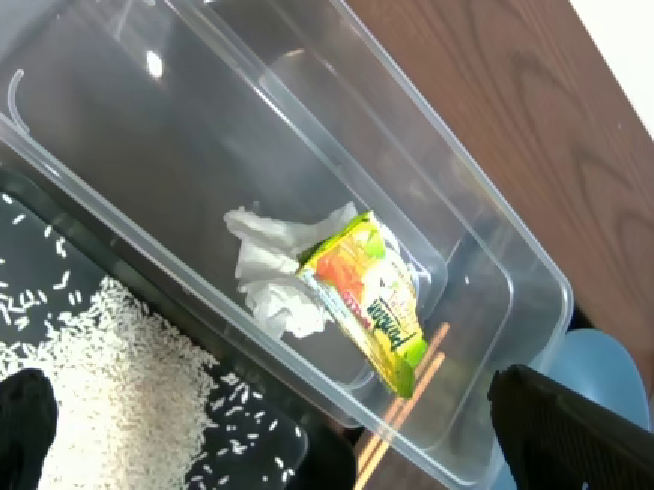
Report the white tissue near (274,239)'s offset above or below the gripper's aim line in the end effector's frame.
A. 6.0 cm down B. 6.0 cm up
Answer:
A
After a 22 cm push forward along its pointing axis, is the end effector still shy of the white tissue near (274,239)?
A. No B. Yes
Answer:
A
